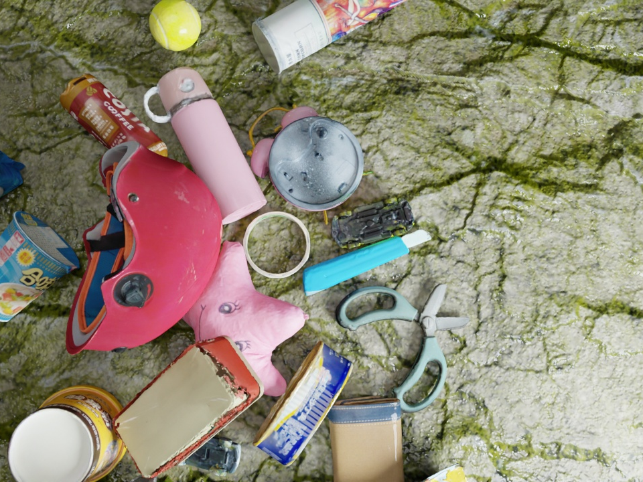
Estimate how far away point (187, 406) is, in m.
0.647
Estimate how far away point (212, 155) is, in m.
0.739
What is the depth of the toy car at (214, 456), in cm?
74.8
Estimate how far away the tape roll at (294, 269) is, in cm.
78.7
